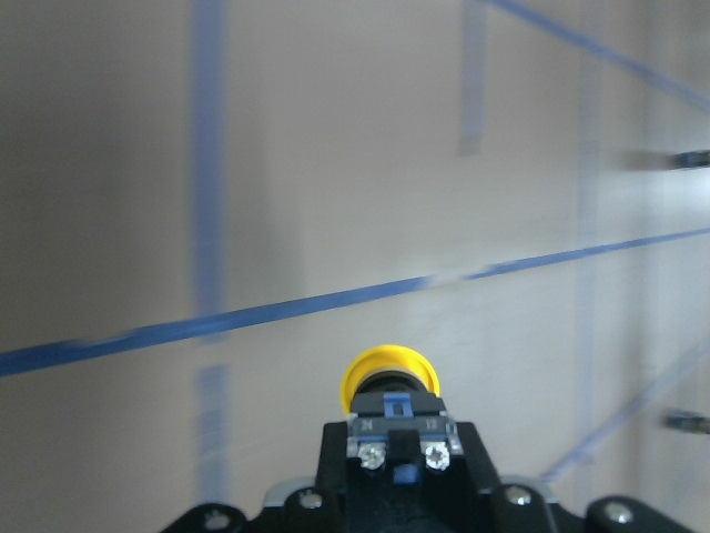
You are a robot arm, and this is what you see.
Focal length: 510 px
distance camera the spot at column 66, row 232
Answer in a sentence. -> It's 24.8 cm away.
What distance is the spot at column 269, row 61 from the camera at? Answer in a sentence. -> That's 32.5 cm.
Tell me how far into the scene the spot at column 100, row 31 sits, measured from the camera. Tell me briefly. -> 26.0 cm, roughly.
Estimate depth: the spot at column 486, row 130. Answer in a sentence. -> The camera is 44.6 cm from the spot at column 486, row 130.
The spot at column 450, row 177 vs the spot at column 564, row 271, which is nearer the lens? Answer in a sentence. -> It looks like the spot at column 450, row 177 is nearer.
Give me the range from the camera to the spot at column 6, row 53. Answer in a sentence. -> I'd estimate 22.8 cm.
Next, the distance between the spot at column 6, row 53 and the spot at column 269, row 61. Tell me briefly. -> Roughly 14.4 cm.
